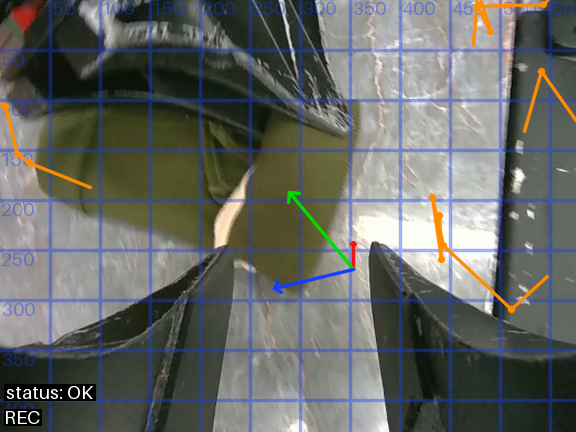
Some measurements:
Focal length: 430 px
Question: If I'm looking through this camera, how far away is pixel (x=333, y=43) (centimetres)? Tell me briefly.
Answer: Close to 23.8 centimeters.

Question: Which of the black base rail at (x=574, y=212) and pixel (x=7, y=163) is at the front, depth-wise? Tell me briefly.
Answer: the black base rail at (x=574, y=212)

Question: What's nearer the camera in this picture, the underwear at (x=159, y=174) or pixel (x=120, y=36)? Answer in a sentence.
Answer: I'd say pixel (x=120, y=36).

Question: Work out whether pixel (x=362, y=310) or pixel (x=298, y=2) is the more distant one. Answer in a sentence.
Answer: Pixel (x=362, y=310), it's more distant.

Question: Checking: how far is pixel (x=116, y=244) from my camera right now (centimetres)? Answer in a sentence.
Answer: I'd estimate 22.9 centimeters.

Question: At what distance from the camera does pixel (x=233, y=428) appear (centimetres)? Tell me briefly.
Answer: About 20.4 centimeters.

